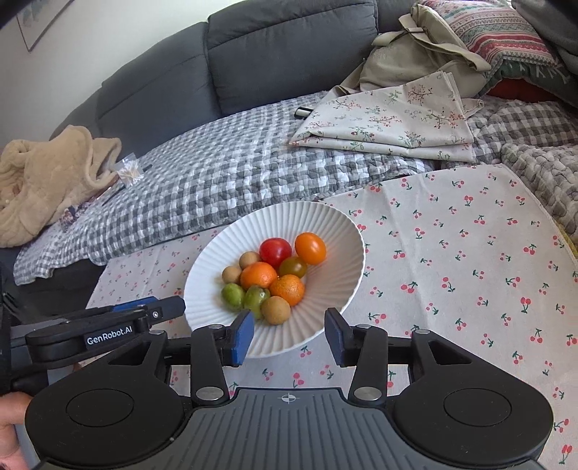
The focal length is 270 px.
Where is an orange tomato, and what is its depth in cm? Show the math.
Position in the image: (310, 248)
Endpoints: (310, 232), (310, 265)
Apparent size = 265 - 232 = 33 px
Actual size ≈ 3.6 cm
Depth = focal length · actual size / apparent size = 270 · 3.6 / 33 = 29.5 cm
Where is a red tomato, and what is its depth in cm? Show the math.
Position in the image: (275, 251)
Endpoints: (264, 261), (286, 240)
Apparent size = √((286 - 264)² + (261 - 240)²) = 30 px
Actual size ≈ 3.6 cm
Depth = focal length · actual size / apparent size = 270 · 3.6 / 30 = 32.4 cm
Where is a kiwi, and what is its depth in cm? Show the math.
Position in the image: (276, 310)
Endpoints: (264, 319), (288, 302)
Apparent size = √((288 - 264)² + (319 - 302)²) = 29 px
Actual size ≈ 2.9 cm
Depth = focal length · actual size / apparent size = 270 · 2.9 / 29 = 27.0 cm
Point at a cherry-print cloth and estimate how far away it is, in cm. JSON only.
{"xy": [469, 271], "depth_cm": 23.9}
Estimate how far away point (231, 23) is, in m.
0.67
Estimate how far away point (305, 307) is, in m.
0.27
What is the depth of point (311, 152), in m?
0.42
